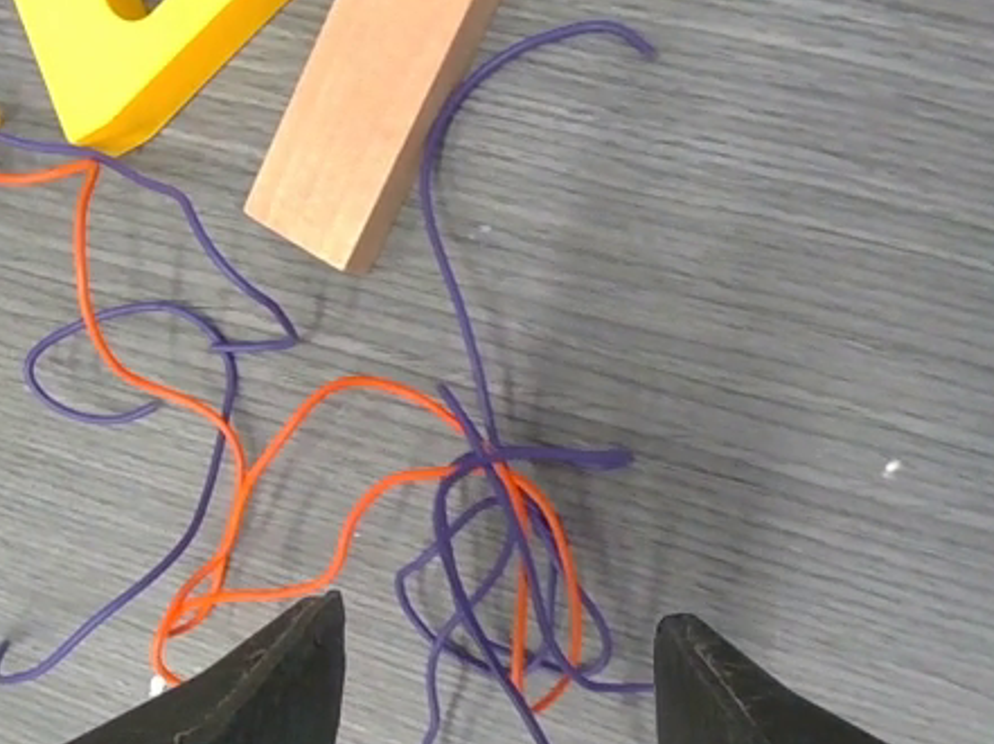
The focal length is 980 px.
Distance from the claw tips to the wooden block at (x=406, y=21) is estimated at 11.6 centimeters.
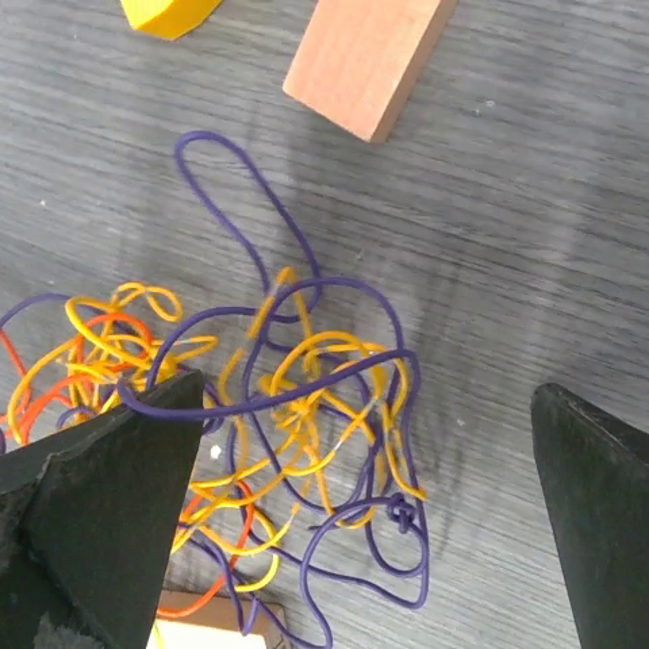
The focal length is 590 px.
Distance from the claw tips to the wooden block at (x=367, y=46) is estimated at 8.2 centimeters.
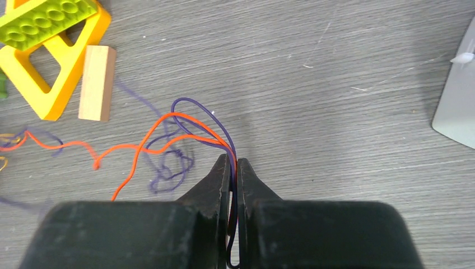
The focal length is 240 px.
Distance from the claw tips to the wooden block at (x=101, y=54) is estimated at 18.9 centimeters.
